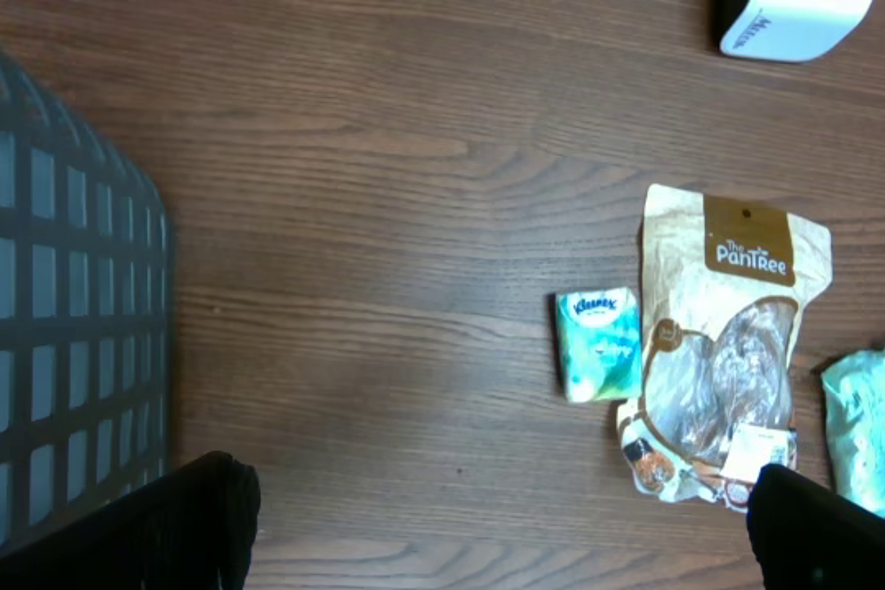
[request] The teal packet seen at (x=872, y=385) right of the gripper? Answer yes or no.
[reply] Yes
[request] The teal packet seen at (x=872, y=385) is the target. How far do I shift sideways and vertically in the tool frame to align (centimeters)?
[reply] Right by 28.4 centimeters, then down by 16.5 centimeters
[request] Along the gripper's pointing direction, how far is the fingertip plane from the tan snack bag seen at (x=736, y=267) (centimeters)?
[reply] 27.9 centimeters
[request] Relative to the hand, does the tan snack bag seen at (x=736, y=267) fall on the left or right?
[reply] Right
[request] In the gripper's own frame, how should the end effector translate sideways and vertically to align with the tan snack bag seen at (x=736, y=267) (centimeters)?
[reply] Right by 17.0 centimeters, then down by 7.6 centimeters
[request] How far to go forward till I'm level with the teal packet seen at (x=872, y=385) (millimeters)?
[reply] 260 millimeters
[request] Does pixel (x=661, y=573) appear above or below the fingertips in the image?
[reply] Below
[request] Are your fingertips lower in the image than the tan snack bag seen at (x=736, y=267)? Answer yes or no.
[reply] Yes
